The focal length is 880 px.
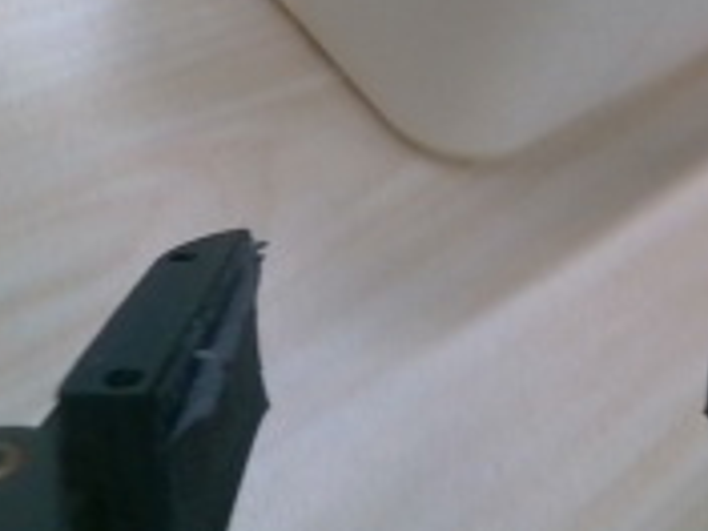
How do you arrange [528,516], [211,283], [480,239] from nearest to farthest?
[211,283]
[528,516]
[480,239]

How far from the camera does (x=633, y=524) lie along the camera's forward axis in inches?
6.98

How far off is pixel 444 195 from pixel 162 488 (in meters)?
0.150

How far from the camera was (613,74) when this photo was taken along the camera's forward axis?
21.6 centimetres

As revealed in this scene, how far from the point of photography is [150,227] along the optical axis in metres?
0.196

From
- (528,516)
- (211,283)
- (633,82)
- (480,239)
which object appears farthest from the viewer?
(633,82)

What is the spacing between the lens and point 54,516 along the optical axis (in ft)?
0.208

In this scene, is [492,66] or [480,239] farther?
[480,239]

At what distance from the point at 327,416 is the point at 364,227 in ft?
0.155

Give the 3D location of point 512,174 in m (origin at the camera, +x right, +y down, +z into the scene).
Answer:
(0.040, -0.023, 0.219)

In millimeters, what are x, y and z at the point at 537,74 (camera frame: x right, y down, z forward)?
(40, -42, 189)

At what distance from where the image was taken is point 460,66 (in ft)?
0.604

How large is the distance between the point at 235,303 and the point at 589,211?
14.6 centimetres

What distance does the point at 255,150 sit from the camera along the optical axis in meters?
0.210

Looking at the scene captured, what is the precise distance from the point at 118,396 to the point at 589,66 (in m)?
0.160

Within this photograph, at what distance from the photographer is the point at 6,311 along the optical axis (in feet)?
0.592

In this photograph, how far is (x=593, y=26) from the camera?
0.183 m

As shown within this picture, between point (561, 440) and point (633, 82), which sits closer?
point (561, 440)

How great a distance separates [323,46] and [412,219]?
52 millimetres

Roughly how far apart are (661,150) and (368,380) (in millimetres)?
108

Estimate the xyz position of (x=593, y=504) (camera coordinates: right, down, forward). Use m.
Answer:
(0.049, 0.049, 0.178)

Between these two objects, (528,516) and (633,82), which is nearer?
(528,516)

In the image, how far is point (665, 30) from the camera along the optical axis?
21.2 centimetres
